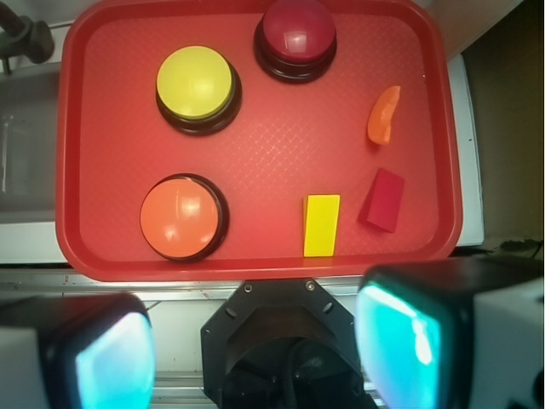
Which way, left or right, should the view swing so the shot moves off the yellow-domed button @ (196, 84) and onto the yellow wedge @ (321, 225)? Return JSON.
Answer: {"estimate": "right"}
To keep a napkin apart from the dark red wedge @ (382, 199), which side of the photo, right or left, should it be placed on? Return JSON.
Answer: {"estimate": "left"}
If the goal is to get the dark red wedge @ (382, 199) farther from the photo's vertical midline, should I tap its left or right side? Return JSON.
Answer: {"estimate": "left"}
Which appears later when sweeping across the photo from right to left, the yellow-domed button @ (196, 84) or the red-domed button @ (296, 35)? Return JSON.
Answer: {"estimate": "the yellow-domed button"}
If the photo is flipped horizontally, on which side of the red-domed button @ (296, 35) would the orange button @ (178, 214) appear: right or left? Return JSON.
Answer: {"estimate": "right"}
If the image's left-right axis were reversed, which side of the orange button @ (178, 214) would the yellow wedge @ (321, 225) be on: right or left? Return JSON.
Answer: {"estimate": "left"}
